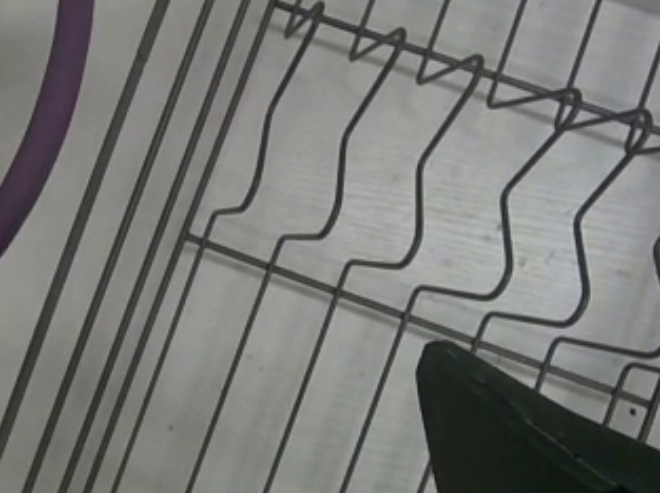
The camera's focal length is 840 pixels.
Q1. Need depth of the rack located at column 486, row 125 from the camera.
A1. The range from the camera to the rack located at column 486, row 125 is 38.3 cm.

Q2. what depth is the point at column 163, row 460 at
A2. The point at column 163, row 460 appears at a camera distance of 36.7 cm.

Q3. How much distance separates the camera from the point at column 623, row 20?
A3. Seen from the camera, the point at column 623, row 20 lies at a depth of 38.9 cm.

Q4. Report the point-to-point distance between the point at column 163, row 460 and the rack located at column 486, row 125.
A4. The real-world distance between the point at column 163, row 460 and the rack located at column 486, row 125 is approximately 20.8 cm.

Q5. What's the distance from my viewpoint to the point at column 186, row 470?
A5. The point at column 186, row 470 sits 36.7 cm from the camera.

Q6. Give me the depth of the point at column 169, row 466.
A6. The scene depth at the point at column 169, row 466 is 36.7 cm.

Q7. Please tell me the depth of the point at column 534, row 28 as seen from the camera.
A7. The distance from the camera to the point at column 534, row 28 is 38.6 cm.

